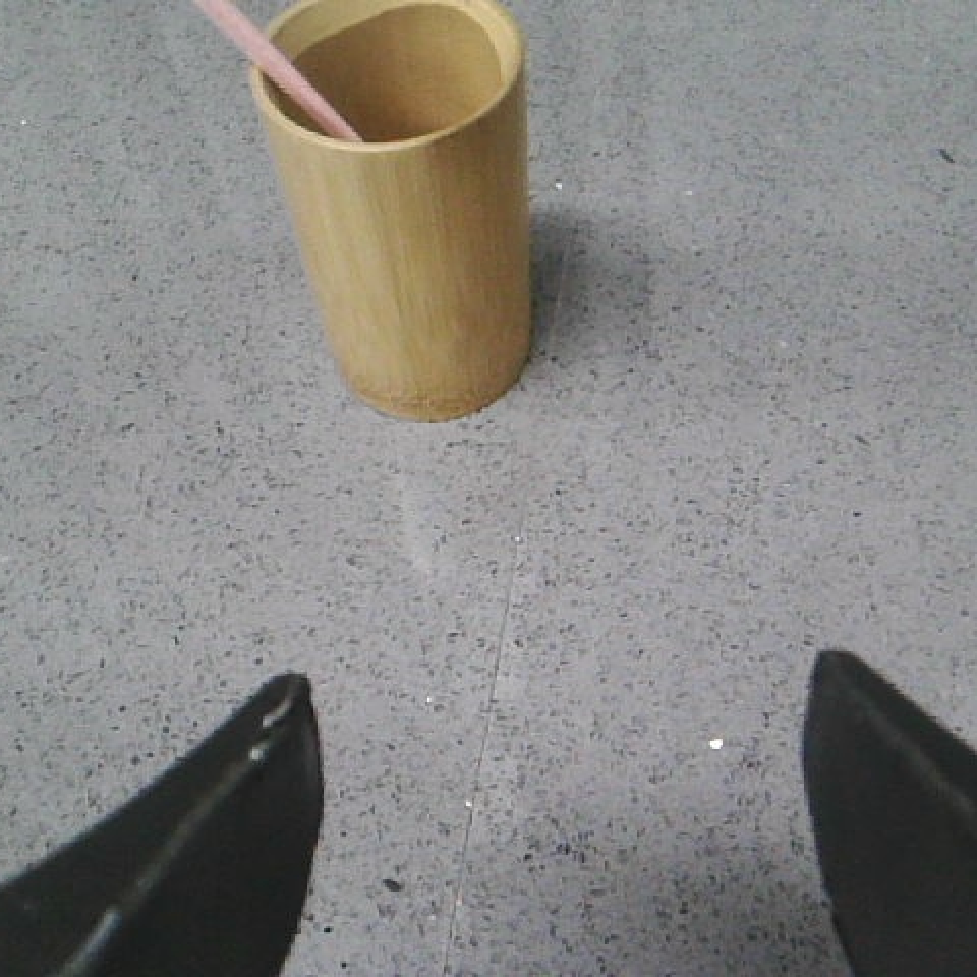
Operator: In this picture, the yellow-brown bamboo cup located at x=410, y=212 is left of the gripper or right? Use a full sentence.
Robot: Compared with the jaws, the yellow-brown bamboo cup located at x=410, y=212 is off to the left.
Operator: How far is it from the fingertips to the pale pink chopstick located at x=279, y=70, in centimetres? Use a full sentence.
Robot: Measured from the fingertips, the pale pink chopstick located at x=279, y=70 is 24.2 cm away.
Operator: Give the along-axis distance from the fingertip plane to the yellow-brown bamboo cup located at x=410, y=212. Report lengths in centimetres. Use a full sentence.
Robot: Ignoring sideways offset, the yellow-brown bamboo cup located at x=410, y=212 is ahead of the fingertips along the approach axis by 20.3 cm.
Operator: In its own camera frame, must the tool tip rise or drop to point straight at the yellow-brown bamboo cup located at x=410, y=212? Use a full sentence.
Robot: For the jaws to point directly at the yellow-brown bamboo cup located at x=410, y=212, the camera frame direction is up.
